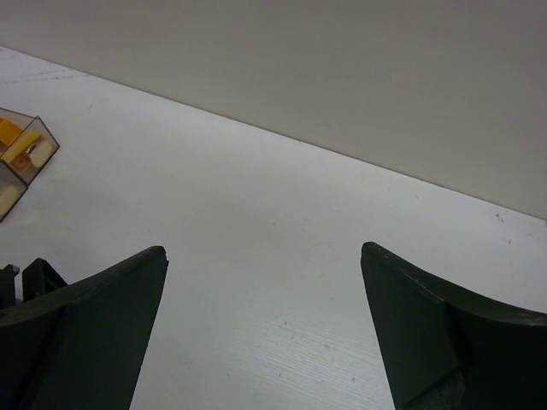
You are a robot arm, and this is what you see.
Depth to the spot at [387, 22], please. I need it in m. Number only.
0.367
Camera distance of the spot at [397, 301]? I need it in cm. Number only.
10.6
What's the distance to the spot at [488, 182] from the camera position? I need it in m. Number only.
0.506
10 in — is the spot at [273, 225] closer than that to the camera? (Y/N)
N
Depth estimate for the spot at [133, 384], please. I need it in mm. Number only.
114
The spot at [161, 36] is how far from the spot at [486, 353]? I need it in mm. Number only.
541
